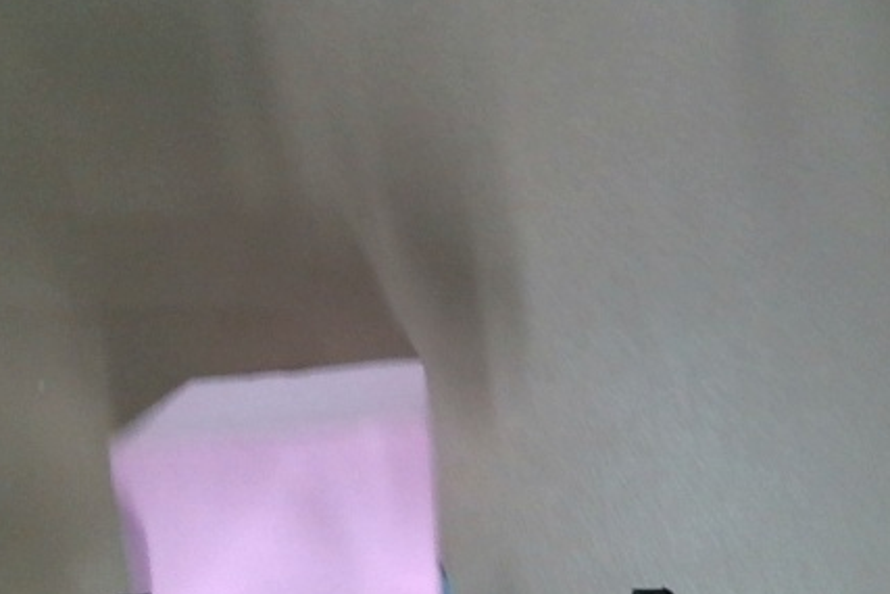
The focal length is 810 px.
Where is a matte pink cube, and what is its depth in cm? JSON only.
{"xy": [274, 492], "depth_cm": 15.5}
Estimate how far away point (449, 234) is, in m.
0.21
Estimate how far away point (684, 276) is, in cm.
21.4
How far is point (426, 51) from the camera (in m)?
0.20
